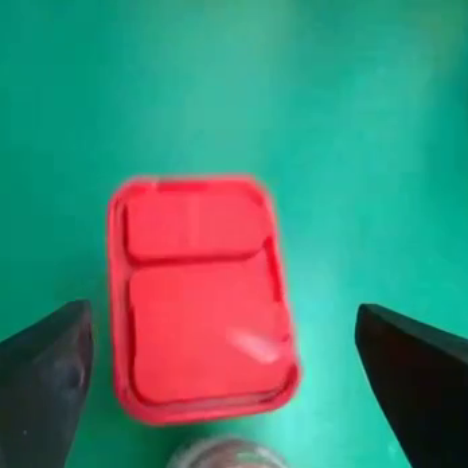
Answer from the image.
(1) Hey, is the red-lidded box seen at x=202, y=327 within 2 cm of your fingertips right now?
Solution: Yes
